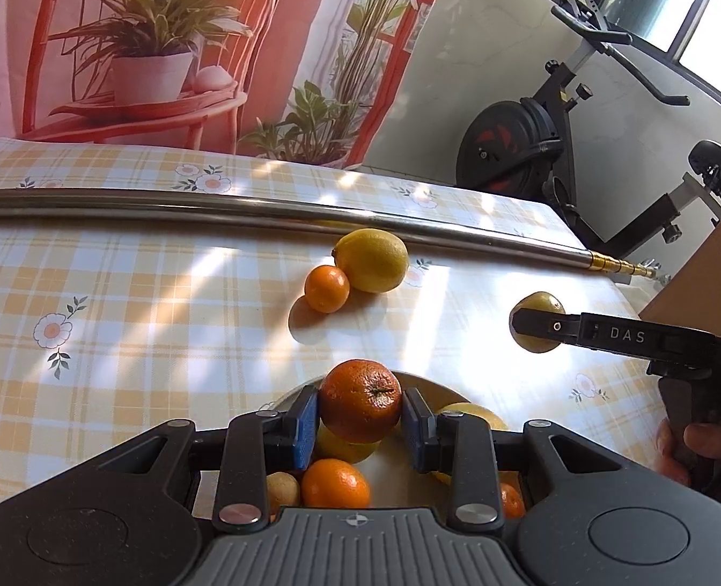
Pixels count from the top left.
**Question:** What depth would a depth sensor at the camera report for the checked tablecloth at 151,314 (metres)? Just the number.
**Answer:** 0.266

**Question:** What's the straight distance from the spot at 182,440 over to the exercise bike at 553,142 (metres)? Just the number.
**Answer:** 1.298

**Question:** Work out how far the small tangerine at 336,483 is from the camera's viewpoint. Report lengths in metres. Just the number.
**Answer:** 0.194

